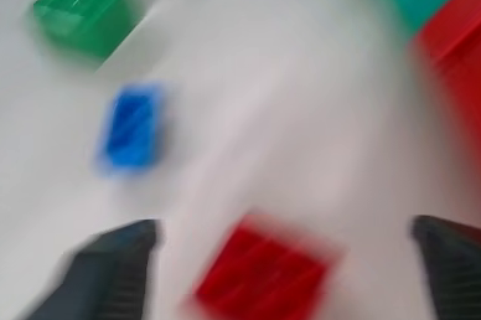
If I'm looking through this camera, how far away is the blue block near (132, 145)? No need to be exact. About 18 cm.
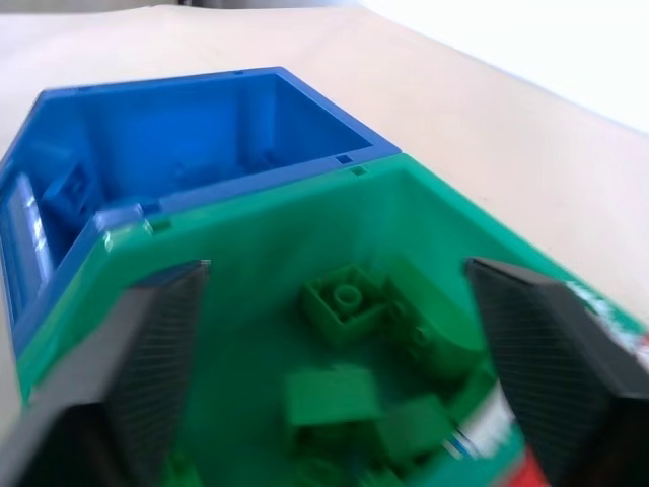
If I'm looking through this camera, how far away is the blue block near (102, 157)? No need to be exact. About 22 cm.
